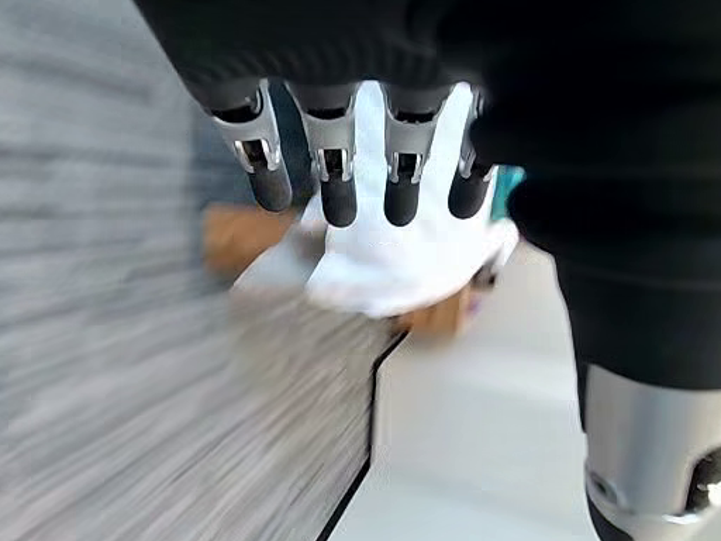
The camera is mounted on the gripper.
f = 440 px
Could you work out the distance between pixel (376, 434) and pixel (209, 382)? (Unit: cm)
about 125.1 centimetres

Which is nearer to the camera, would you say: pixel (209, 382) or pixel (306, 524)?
pixel (209, 382)

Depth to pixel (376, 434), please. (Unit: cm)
about 209.7 centimetres

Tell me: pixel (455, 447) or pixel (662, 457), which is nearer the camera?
pixel (662, 457)

